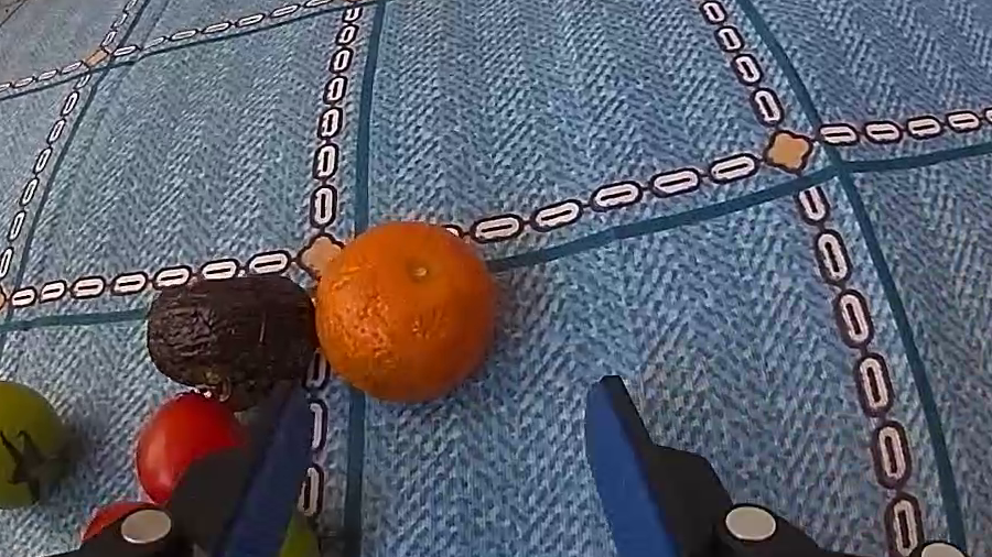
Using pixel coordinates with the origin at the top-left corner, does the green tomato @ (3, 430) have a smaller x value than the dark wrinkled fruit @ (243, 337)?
yes
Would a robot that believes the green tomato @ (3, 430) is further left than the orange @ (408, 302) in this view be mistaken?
no
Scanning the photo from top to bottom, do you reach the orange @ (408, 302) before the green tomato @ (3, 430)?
yes
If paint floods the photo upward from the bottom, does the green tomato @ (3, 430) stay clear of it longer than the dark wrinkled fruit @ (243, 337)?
no
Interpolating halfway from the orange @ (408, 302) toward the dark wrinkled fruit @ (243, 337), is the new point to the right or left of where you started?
left
